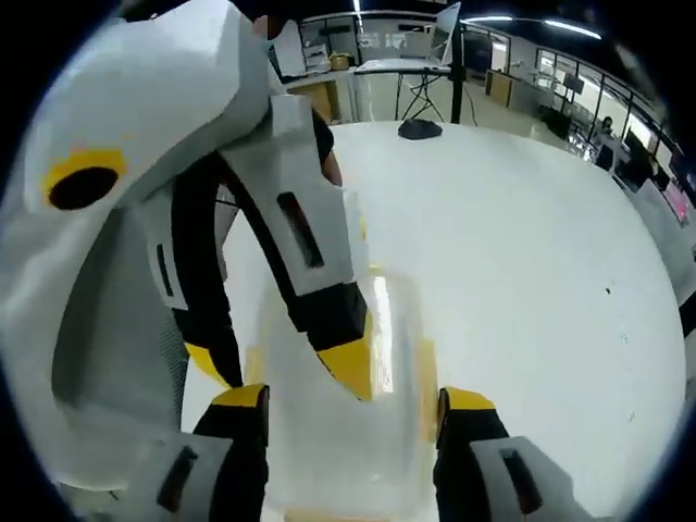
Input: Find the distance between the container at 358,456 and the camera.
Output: 15.1 centimeters
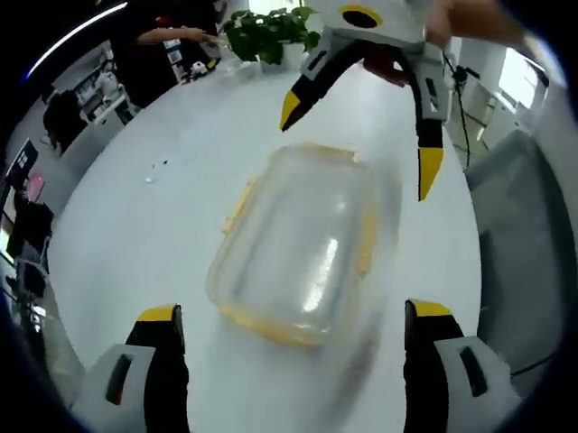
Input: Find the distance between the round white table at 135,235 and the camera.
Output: 23.8 centimeters
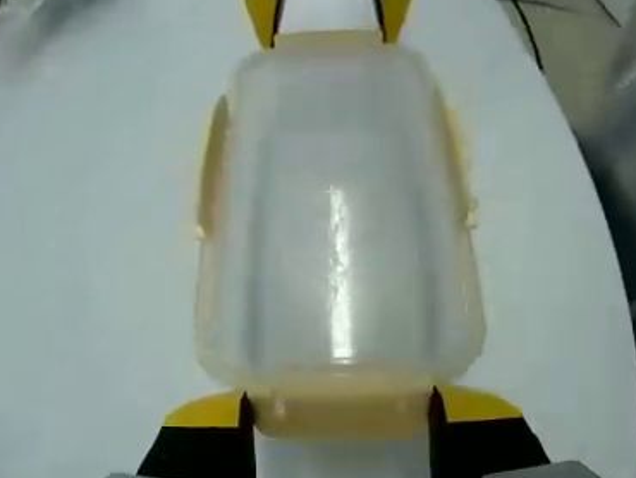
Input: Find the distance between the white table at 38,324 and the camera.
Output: 21.3 centimeters
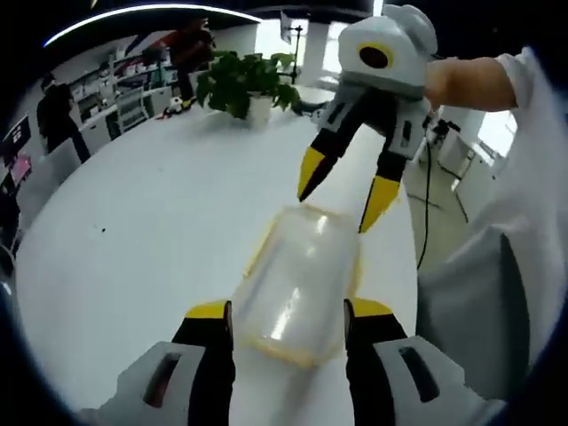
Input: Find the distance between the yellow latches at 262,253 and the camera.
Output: 27.2 centimeters
